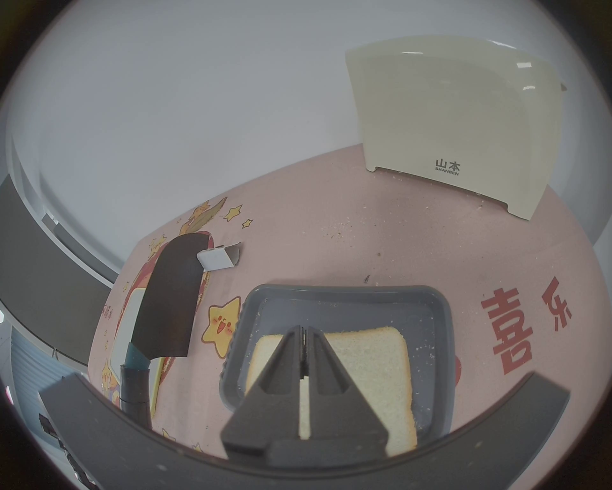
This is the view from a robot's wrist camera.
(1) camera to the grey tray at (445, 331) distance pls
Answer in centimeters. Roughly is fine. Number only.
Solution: 8
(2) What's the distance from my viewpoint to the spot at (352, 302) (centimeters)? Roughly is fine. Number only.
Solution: 12
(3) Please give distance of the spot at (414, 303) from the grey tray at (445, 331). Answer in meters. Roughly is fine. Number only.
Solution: 0.03
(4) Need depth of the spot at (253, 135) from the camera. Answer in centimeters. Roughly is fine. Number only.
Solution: 28
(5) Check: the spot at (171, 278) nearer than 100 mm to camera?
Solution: Nope
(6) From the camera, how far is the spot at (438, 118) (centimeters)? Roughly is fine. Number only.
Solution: 10
